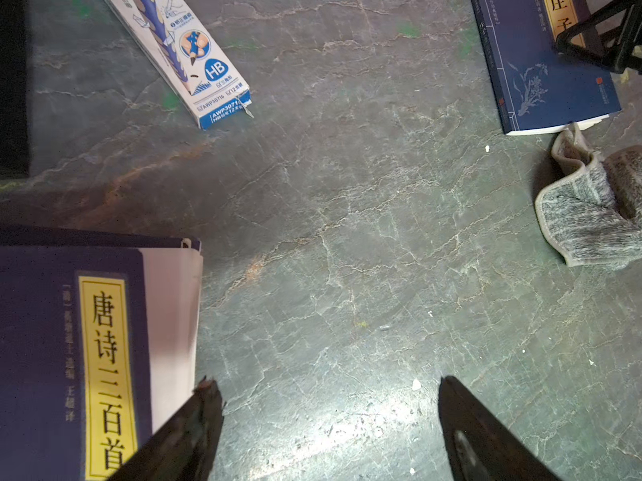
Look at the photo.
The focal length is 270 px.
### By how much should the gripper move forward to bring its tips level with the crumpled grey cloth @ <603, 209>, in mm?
~204 millimetres

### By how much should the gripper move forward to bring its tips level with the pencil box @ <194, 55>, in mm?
~187 millimetres

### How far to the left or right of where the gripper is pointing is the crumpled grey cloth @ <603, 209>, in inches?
right 11.3 inches

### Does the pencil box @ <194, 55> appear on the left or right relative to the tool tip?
left

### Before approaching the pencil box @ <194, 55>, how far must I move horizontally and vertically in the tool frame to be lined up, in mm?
left 106 millimetres, up 113 millimetres

